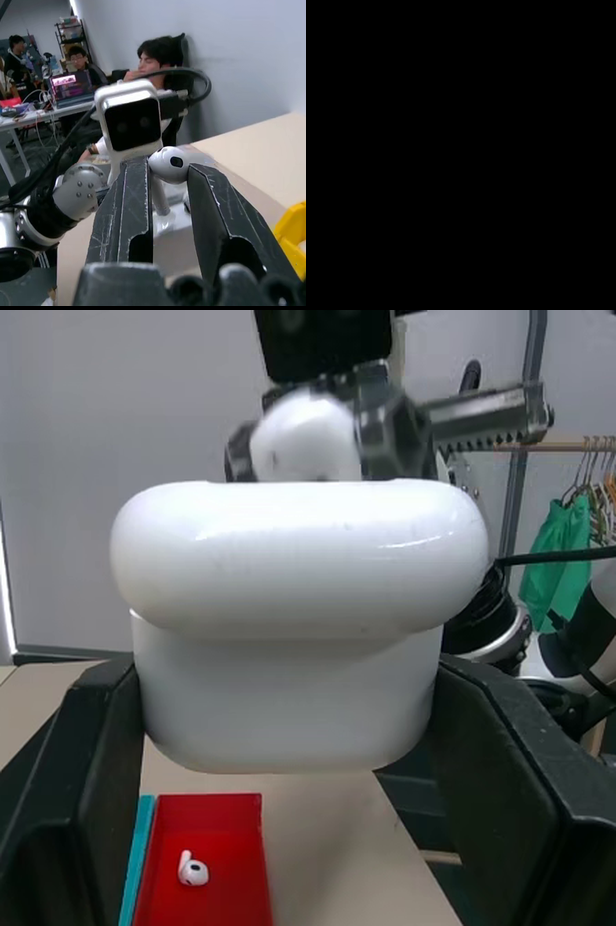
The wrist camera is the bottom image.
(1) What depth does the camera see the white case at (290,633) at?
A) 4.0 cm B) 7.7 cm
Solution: B
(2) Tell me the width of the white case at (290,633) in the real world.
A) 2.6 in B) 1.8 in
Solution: B
